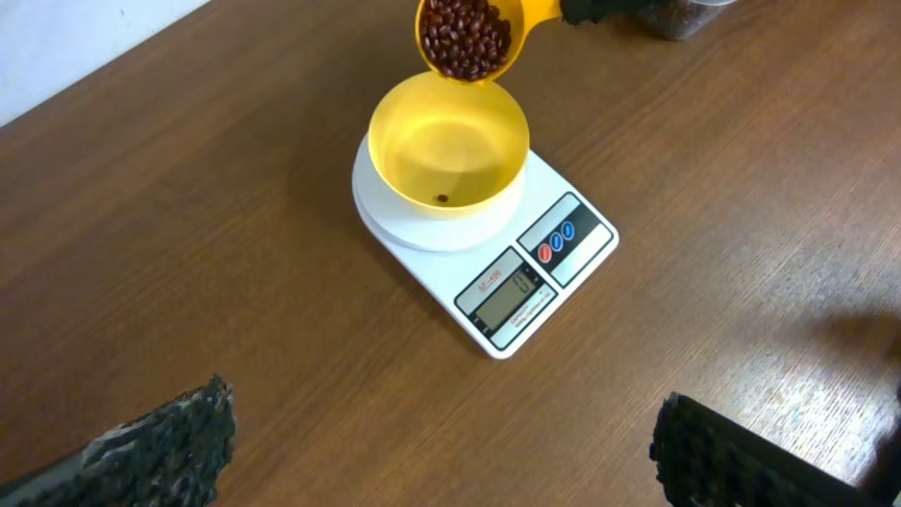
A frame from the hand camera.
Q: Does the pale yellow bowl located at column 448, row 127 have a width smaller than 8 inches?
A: yes
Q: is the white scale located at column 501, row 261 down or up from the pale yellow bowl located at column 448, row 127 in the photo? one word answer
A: down
